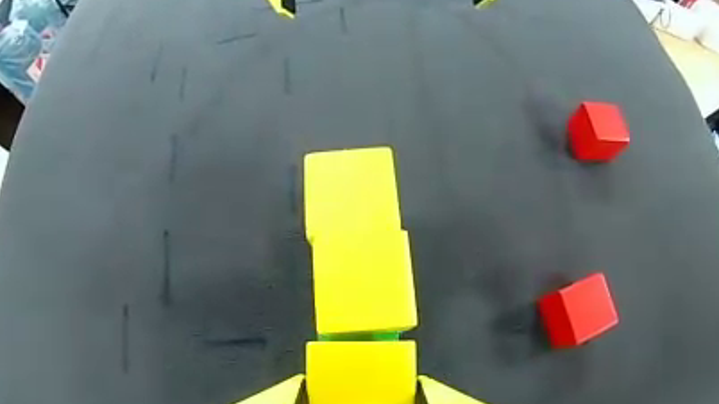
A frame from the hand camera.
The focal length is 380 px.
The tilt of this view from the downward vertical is 23°.
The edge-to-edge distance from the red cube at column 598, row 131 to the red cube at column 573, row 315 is 86 mm.
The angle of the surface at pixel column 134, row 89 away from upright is 90°.
